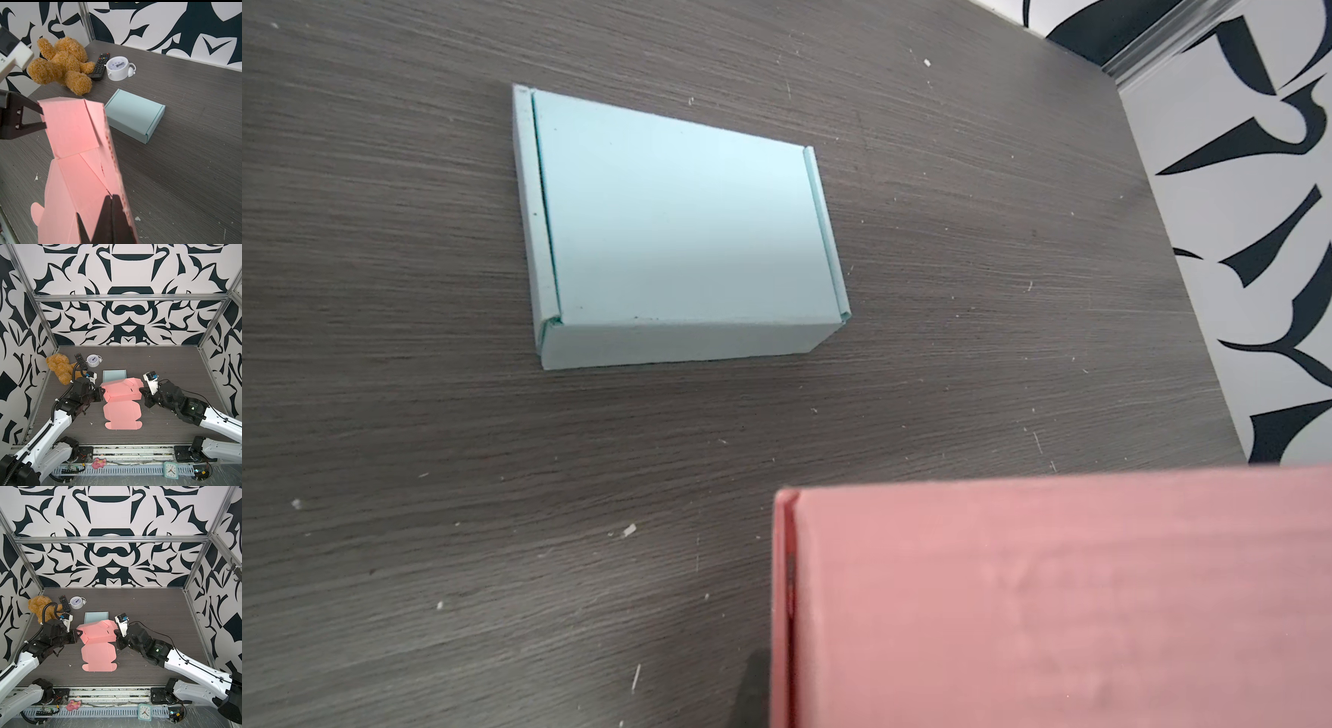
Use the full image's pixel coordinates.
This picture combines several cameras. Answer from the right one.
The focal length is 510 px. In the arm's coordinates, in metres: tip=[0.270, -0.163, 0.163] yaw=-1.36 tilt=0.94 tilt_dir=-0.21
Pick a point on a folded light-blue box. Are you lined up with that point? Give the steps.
Folded light-blue box: pixel (676, 231)
Spot straight below the gripper: (612, 637)
Error right in the image ≈ 0.000 m
Error up in the image ≈ 0.164 m
Image right, in the arm's axes = (cos(yaw), sin(yaw)) = (cos(-1.36), sin(-1.36)) = (0.209, -0.978)
Image up, in the arm's axes = (-sin(yaw), cos(yaw)) = (0.978, 0.209)
Move = error right × image right + error up × image up = 0.000 × (0.209, -0.978) + 0.164 × (0.978, 0.209) = (0.160, 0.034) m
New position = tip + move = (0.270, -0.163) + (0.160, 0.034) = (0.430, -0.129) m
Distance to move = √(0.160² + 0.034²) = 0.164 m
Lined up (within 0.02 m)? 0.164 ≥ 0.02, so no
